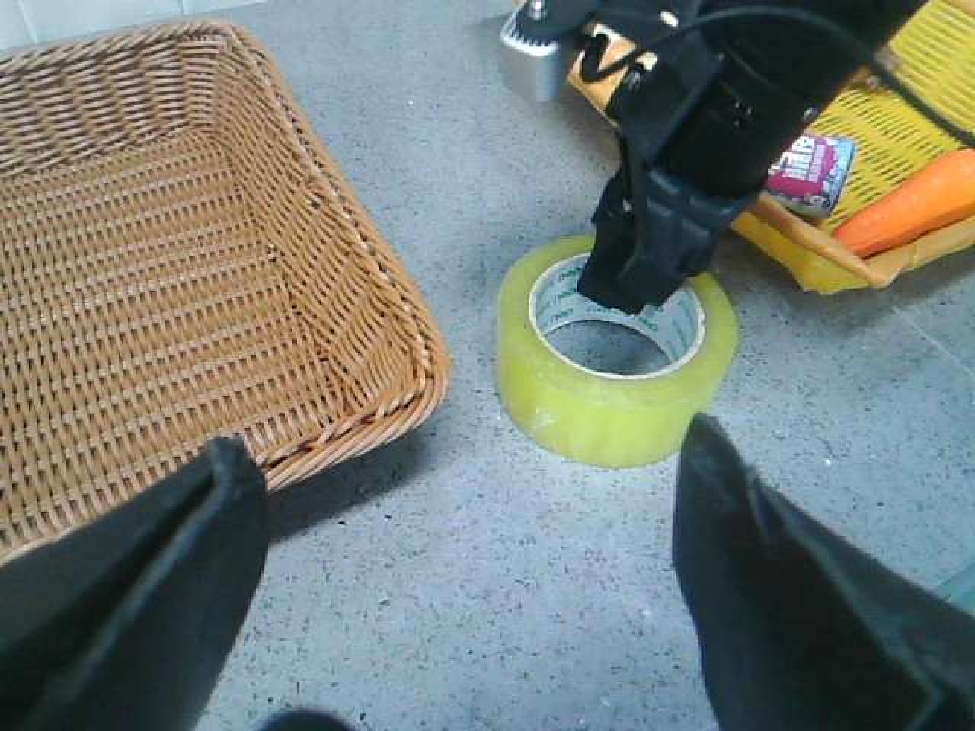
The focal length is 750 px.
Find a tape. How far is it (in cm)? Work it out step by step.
Position in the image: (607, 419)
Edge pixels: (498, 318), (714, 392)
Size in the image = sqrt((714 - 498)**2 + (392 - 318)**2) = 228 px
Real size ~ 10.1 cm
Depth = focal length * real size / size in the image = 750 * 10.1 / 228 = 33.2 cm
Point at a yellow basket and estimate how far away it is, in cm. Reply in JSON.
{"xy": [899, 140], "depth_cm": 51.8}
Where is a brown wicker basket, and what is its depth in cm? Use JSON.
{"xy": [204, 285], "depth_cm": 39.6}
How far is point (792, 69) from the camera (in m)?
0.249
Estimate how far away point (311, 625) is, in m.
0.294
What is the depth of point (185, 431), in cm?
33.5
